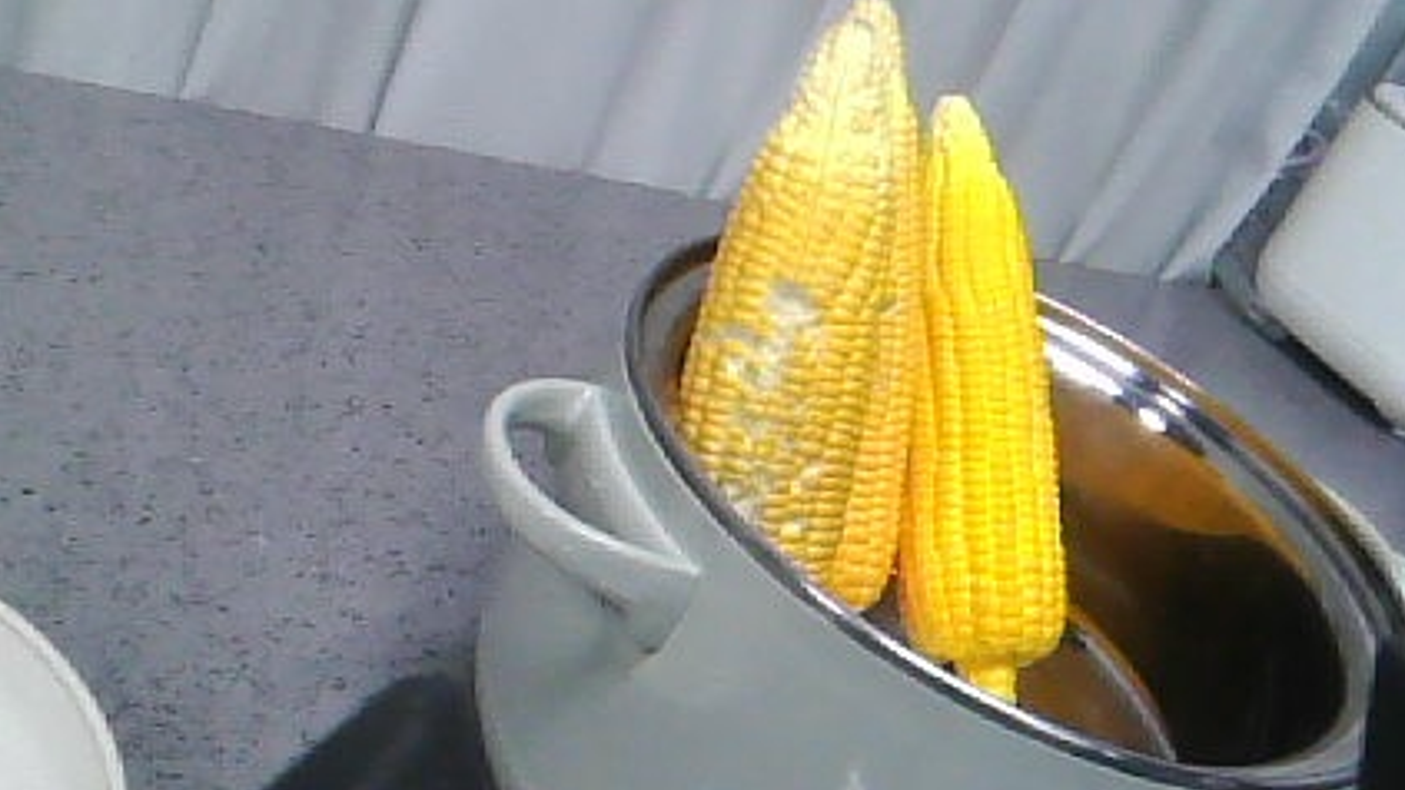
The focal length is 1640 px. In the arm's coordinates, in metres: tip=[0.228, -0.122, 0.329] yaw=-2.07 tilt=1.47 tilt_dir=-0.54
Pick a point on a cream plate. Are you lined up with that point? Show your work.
Cream plate: at (4, 761)
Spot straight below the gripper: below the picture
Offset right in the picture: about -0.108 m
Offset up in the picture: about 0.198 m
Picture right, in the arm's axes = (cos(yaw), sin(yaw)) = (cos(-2.07), sin(-2.07)) = (-0.479, -0.878)
Picture up, in the arm's axes = (-sin(yaw), cos(yaw)) = (0.878, -0.479)
Move = offset right * picture right + offset up * picture up = -0.108 * (-0.479, -0.878) + 0.198 * (0.878, -0.479) = (0.226, 0.000) m
New position = tip + move = (0.228, -0.122) + (0.226, 0.000) = (0.454, -0.122) m
Length of the move = sqrt(0.226^2 + 0.000^2) = 0.226 m
Lined up (within 0.02 m)? 0.226 >= 0.02, so no
